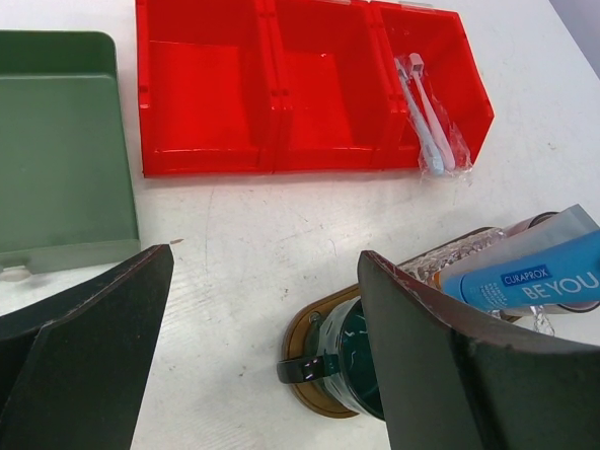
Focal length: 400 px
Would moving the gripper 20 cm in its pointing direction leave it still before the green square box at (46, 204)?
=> No
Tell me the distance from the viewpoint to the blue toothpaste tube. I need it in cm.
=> 21.9
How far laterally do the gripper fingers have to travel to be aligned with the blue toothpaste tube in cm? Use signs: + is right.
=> 16.3
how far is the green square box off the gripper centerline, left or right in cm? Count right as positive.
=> -19.8
